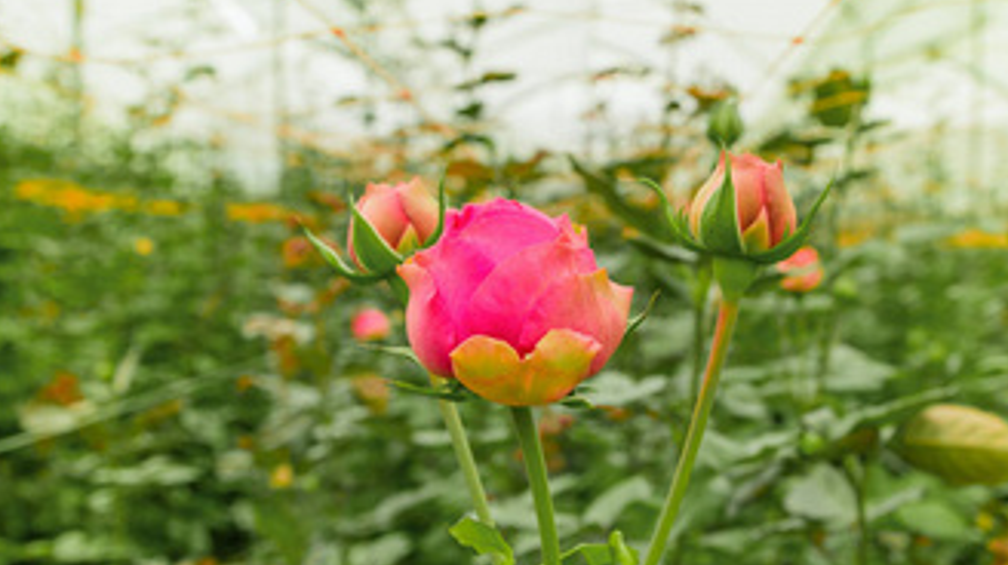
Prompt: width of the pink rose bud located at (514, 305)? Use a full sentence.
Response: The width across the pink rose bud located at (514, 305) works out to 4.5 centimetres.

